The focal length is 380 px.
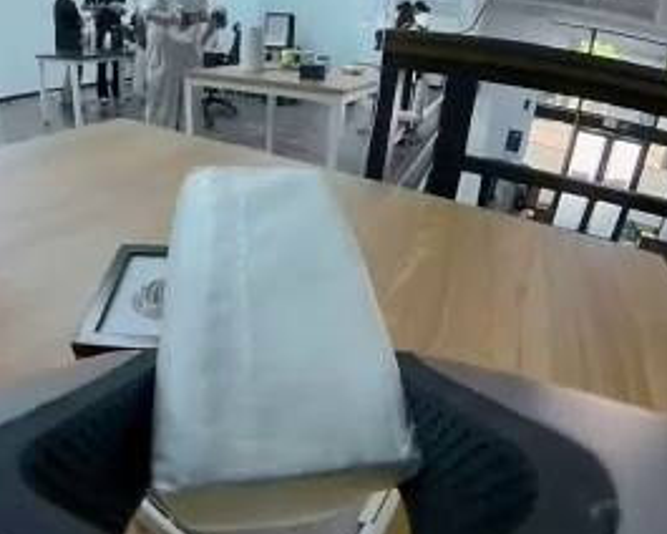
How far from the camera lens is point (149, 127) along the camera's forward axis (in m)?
0.795

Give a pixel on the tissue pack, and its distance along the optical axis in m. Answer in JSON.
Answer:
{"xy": [257, 328], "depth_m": 0.088}

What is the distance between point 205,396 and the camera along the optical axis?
0.251ft

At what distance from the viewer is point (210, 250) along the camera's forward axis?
98mm

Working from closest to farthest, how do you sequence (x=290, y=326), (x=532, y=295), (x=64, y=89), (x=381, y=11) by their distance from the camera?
(x=290, y=326)
(x=532, y=295)
(x=64, y=89)
(x=381, y=11)

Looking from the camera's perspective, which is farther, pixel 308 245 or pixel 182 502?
pixel 308 245

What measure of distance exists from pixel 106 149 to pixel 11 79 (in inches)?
202.72

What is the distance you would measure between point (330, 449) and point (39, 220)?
517mm

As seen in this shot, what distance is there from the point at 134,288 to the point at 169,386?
0.303 m

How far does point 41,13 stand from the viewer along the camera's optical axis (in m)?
3.436

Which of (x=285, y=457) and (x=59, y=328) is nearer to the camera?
(x=285, y=457)

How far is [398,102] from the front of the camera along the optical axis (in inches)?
29.41

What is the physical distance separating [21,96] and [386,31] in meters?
5.554

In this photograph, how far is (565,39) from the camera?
4887mm

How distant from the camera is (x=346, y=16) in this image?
445.8 cm

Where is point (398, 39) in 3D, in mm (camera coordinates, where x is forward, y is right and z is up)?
(634, 135, 421)

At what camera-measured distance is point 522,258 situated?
0.486m

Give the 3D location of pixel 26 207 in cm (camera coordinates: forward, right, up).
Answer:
(42.8, -42.7, 6.4)
